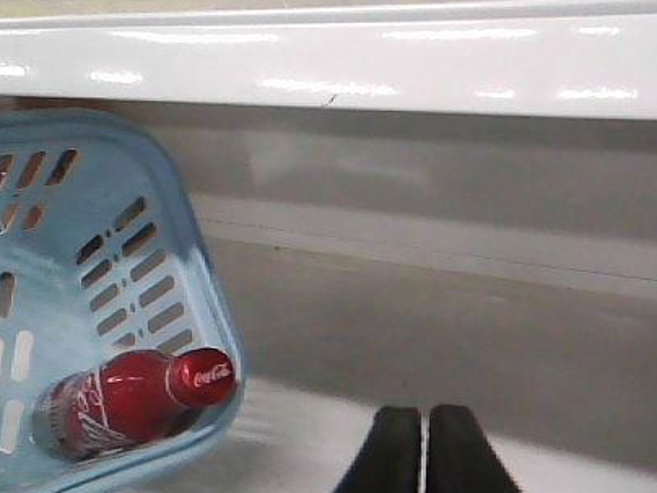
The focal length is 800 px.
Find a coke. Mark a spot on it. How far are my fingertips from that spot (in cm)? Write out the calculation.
Where the fingertips would meet: at (425, 465), depth ~ 12.0 cm
Coke: at (121, 404), depth ~ 42.6 cm
Forward = object depth - fingertip depth = 42.6 - 12.0 = 30.6 cm
Right of the fingertips ~ -16.0 cm
Down from the fingertips ~ 4.3 cm
Straight-line distance = sqrt(forward**2 + right**2 + down**2) = sqrt(30.6**2 + (-16.0)**2 + 4.3**2) = 34.8 cm
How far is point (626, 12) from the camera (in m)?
0.228
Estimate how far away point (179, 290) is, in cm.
48.7
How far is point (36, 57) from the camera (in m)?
0.352
